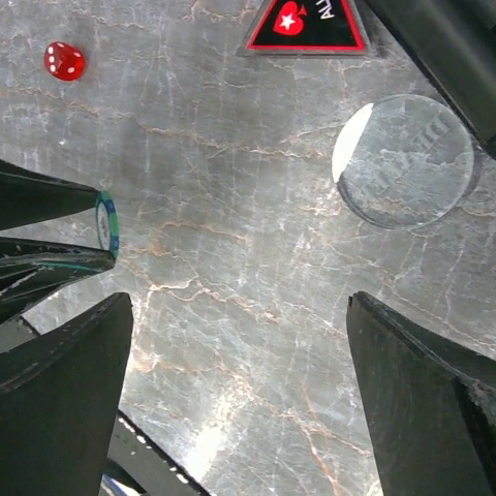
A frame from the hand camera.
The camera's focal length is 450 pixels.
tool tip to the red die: 215 mm
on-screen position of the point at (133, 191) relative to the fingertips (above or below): above
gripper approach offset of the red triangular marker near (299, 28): 124 mm
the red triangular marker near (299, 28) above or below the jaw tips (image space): above
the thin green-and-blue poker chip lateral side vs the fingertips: left
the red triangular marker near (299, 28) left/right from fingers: right 27 mm
